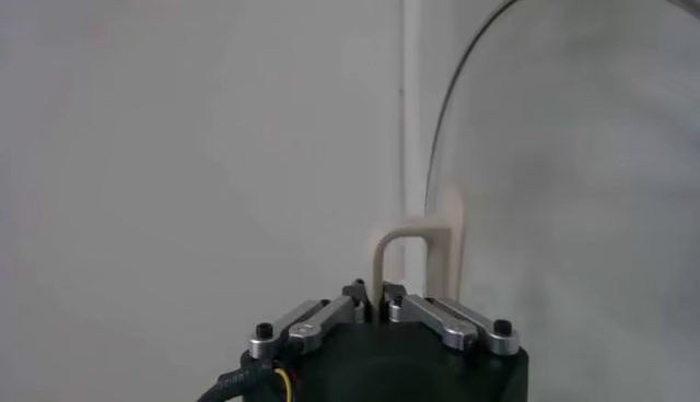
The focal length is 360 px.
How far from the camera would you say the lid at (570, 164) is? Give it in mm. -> about 192mm
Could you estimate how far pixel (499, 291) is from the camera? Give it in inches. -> about 10.6in
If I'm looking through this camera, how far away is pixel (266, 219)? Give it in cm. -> about 51.9cm
